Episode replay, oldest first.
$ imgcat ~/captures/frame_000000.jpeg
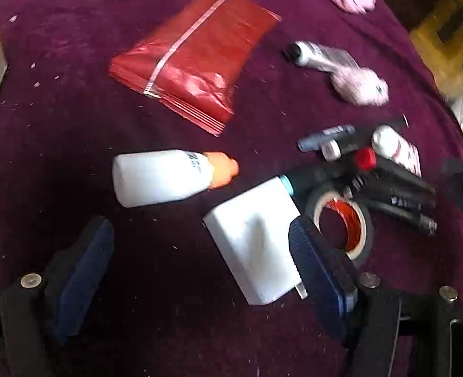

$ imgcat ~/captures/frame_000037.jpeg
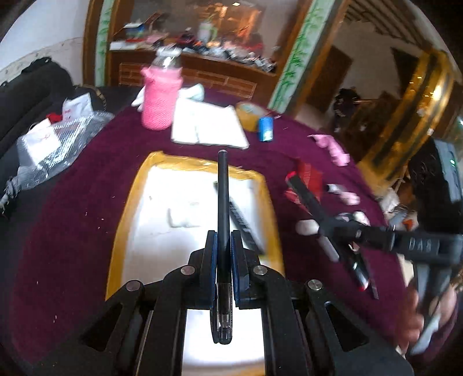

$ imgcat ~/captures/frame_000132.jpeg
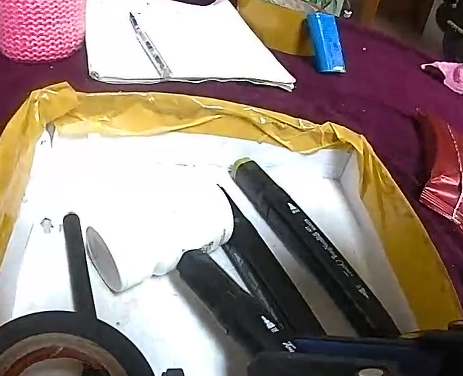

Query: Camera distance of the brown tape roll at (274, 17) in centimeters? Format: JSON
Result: {"estimate_cm": 42.5}
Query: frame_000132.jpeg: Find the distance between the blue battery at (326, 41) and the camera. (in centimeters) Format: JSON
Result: {"estimate_cm": 41.1}
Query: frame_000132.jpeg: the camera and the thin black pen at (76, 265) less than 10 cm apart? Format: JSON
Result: {"estimate": false}
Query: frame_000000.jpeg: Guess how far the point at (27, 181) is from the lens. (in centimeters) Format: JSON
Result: {"estimate_cm": 13.6}
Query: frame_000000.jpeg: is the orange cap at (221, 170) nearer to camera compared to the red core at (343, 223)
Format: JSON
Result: {"estimate": true}
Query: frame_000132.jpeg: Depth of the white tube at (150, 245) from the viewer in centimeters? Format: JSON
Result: {"estimate_cm": 15.8}
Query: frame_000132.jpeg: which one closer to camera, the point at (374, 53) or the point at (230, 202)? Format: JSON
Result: {"estimate": "point at (230, 202)"}
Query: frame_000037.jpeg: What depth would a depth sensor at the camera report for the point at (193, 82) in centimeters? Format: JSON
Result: {"estimate_cm": 100.1}
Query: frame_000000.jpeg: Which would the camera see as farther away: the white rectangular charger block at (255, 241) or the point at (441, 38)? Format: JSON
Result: {"estimate": "point at (441, 38)"}
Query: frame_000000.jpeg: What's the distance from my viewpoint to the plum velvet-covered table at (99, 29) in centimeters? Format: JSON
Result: {"estimate_cm": 19.0}
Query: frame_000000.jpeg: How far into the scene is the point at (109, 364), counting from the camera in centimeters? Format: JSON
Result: {"estimate_cm": 12.2}
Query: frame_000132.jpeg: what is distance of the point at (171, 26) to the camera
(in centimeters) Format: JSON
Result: {"estimate_cm": 38.5}
